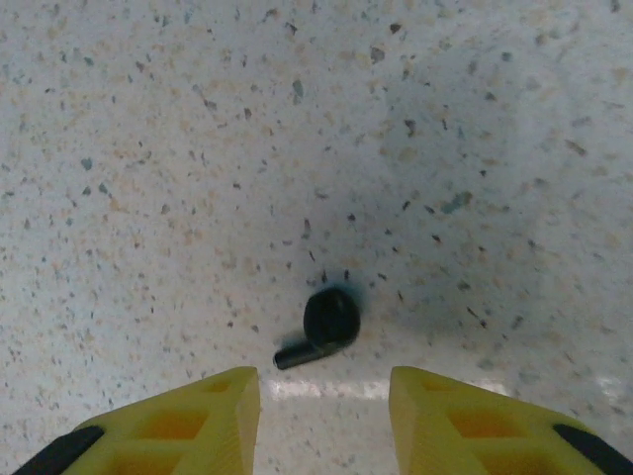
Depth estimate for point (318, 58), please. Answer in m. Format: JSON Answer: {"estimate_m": 0.091}
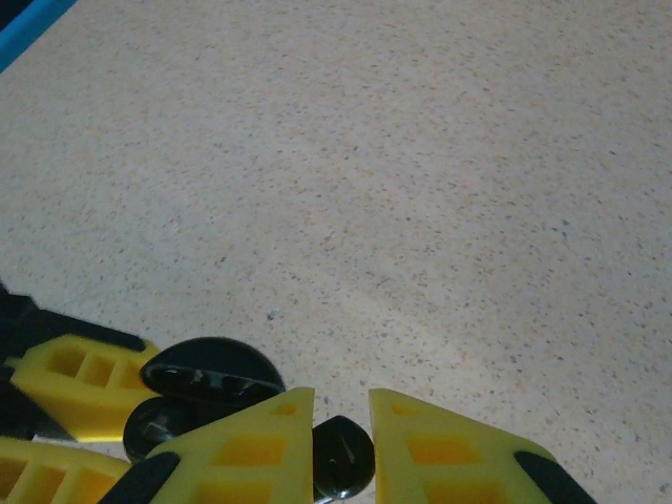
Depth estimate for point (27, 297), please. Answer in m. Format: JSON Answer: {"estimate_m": 0.162}
